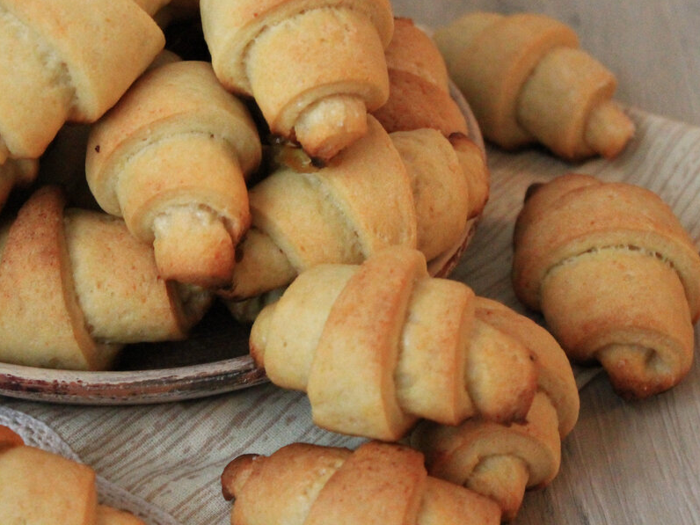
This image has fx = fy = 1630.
Question: What's the z-distance of the single pastry on table at (390,348) from the camera? [m]
Answer: About 0.43 m.

Question: Give the depth of the spot at pixel (71,83) relative to the camera. [m]
Answer: Roughly 0.49 m.

Question: I'd like the distance from the camera to the spot at pixel (209,234). [m]
Answer: It's 0.47 m away.

Question: camera to the spot at pixel (649,303) distance pls
[m]
Answer: I'd estimate 0.51 m.

Question: Please tell me the depth of the spot at pixel (328,73) as seen from the camera. [m]
Answer: Its depth is about 0.48 m.

Question: How far apart are the spot at pixel (328,73) and the single pastry on table at (390,348) in real space, point to point? [m]
Answer: I get 0.09 m.

